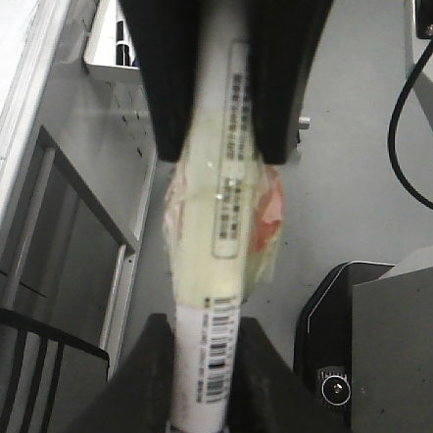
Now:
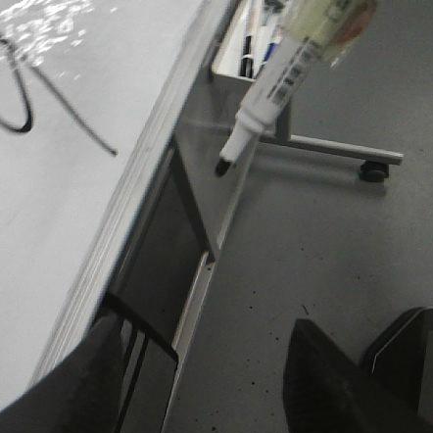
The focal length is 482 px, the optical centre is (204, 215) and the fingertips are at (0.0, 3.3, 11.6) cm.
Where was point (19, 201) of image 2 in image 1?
out of view
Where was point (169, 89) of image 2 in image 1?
[17, 92]
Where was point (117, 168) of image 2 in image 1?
out of view
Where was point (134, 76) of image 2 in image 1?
out of view
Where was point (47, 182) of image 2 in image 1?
out of view
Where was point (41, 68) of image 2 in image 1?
out of view
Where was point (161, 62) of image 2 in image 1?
[3, 63]
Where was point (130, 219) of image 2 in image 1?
out of view
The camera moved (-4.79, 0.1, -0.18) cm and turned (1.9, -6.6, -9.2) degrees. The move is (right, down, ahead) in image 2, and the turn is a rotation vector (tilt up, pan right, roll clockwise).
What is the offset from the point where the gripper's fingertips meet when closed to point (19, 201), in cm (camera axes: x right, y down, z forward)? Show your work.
In image 1: out of view, so can't triangulate
Depth ≈ 26.6 cm
Right of the camera = (x - centre x) * depth / focal length = (19 - 204) * 26.6 / 482 = -10.2 cm
Down from the camera = (y - centre y) * depth / focal length = (201 - 215) * 26.6 / 482 = -0.8 cm
Offset = (right, down, depth) - fingertips = (-10.2, -0.8, 26.6) - (0.0, 3.3, 11.6) = (-10.2, -4.1, 15.0) cm
Is that point where the fingertips would close? no
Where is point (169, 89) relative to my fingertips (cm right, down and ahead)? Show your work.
In image 1: (17, 92)
Lens distortion: small
Without the rotation = (17, 92) rotated by (-1.9, 6.6, 9.2) degrees = (99, 90)
Parallax in x = 99 - 169 = -70 px
Pixels from centre = 99 - 204 = -105 px
Depth = (focal length * move right - pixels from centre * move ahead) / parallax = (482 * (-4.79) - (-105) * (-0.18)) / (-70) = (-2308.78 - 18.9) / (-70) = -2327.68 / (-70) = 33.3 cm
Right of the camera = (x - centre x) * depth / focal length = (169 - 204) * 33.3 / 482 = -2.4 cm
Down from the camera = (y - centre y) * depth / focal length = (89 - 215) * 33.3 / 482 = -8.7 cm
Offset = (right, down, depth) - fingertips = (-2.4, -8.7, 33.3) - (0.0, 3.3, 11.6) = (-2.4, -12.0, 21.7) cm
Is that point where the fingertips would close? no
